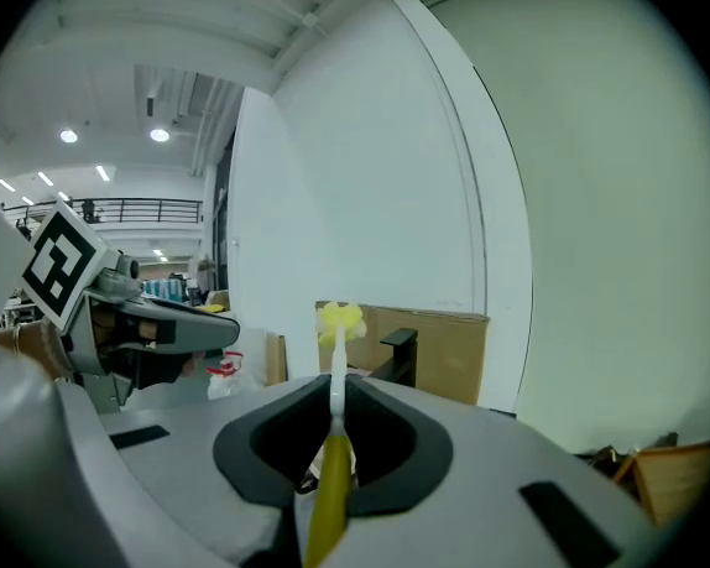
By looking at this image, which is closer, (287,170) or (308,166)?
(308,166)

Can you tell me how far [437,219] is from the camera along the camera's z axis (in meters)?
0.453

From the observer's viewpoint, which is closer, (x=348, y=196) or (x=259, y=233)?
(x=348, y=196)

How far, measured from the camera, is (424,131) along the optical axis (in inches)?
17.46

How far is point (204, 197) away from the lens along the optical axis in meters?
4.448

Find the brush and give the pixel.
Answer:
(342, 321)

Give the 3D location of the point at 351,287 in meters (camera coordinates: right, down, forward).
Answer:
(-0.011, 0.013, 0.658)

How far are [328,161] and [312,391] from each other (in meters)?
0.865

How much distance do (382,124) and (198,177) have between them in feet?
24.151

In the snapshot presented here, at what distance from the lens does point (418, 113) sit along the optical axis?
1.454ft

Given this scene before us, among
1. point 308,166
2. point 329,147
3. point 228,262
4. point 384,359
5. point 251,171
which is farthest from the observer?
point 228,262

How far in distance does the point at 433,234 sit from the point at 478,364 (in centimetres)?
33.1

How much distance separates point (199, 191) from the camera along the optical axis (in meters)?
4.603

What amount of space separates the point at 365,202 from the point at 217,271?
487.0cm

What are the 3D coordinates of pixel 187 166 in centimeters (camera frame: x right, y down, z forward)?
(-566.3, -405.1, 429.4)

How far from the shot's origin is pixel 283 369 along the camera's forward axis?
101.5 cm

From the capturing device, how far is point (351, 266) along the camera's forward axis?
0.655 meters

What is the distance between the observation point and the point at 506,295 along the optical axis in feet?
1.111
